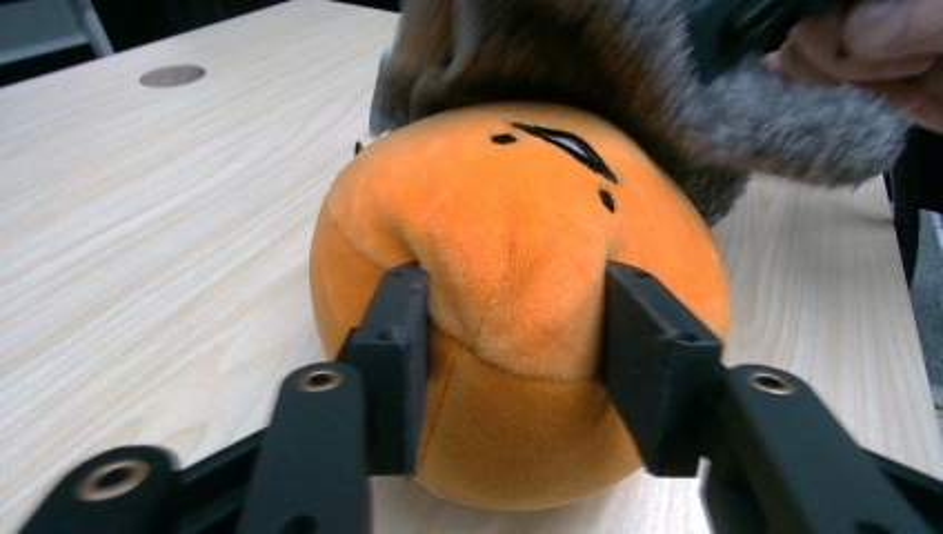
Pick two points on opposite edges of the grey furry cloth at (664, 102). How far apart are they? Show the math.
Actual size ~ 14.0 cm
Endpoints: (399, 31), (890, 164)
Apparent size = sqrt((890 - 399)**2 + (164 - 31)**2) = 509 px
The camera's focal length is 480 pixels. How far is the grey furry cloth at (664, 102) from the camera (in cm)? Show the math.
Depth = focal length * actual size / apparent size = 480 * 14.0 / 509 = 13.2 cm
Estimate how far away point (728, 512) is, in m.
0.067
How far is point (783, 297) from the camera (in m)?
0.226
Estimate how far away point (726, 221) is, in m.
0.270
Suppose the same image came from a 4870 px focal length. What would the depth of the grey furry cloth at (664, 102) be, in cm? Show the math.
Depth = focal length * actual size / apparent size = 4870 * 14.0 / 509 = 133.9 cm
